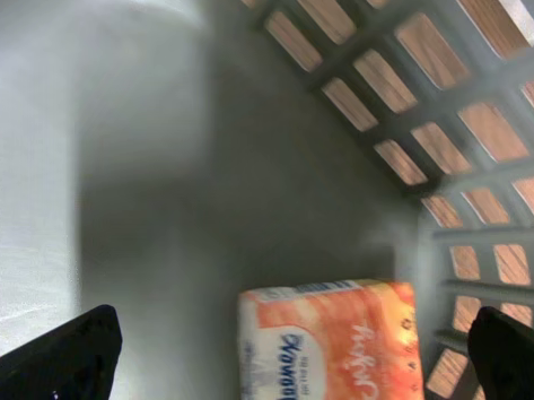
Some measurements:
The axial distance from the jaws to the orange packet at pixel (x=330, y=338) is 3.0 centimeters.
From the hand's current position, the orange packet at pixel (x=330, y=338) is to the right.
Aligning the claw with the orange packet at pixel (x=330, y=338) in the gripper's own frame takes 1.5 centimeters to the right and 3.7 centimeters down.
